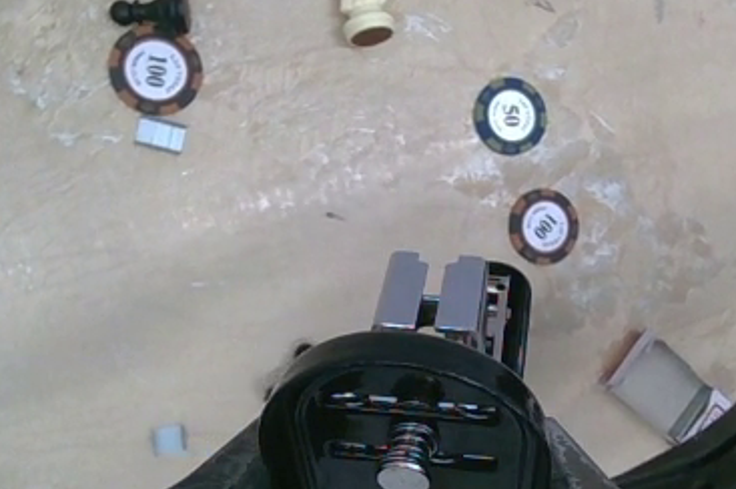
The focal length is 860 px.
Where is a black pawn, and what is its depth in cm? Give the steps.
Pixel: (167, 11)
Endpoints: (111, 11), (189, 11)
Size in the image = 189 - 111 = 78 px
Physical size ~ 3.4 cm
Distance = focal length * physical size / size in the image = 860 * 3.4 / 78 = 37.5 cm
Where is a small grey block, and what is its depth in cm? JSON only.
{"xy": [173, 435], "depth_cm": 39.0}
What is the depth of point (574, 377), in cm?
46.5
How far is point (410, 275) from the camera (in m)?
0.136
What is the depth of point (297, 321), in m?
0.409
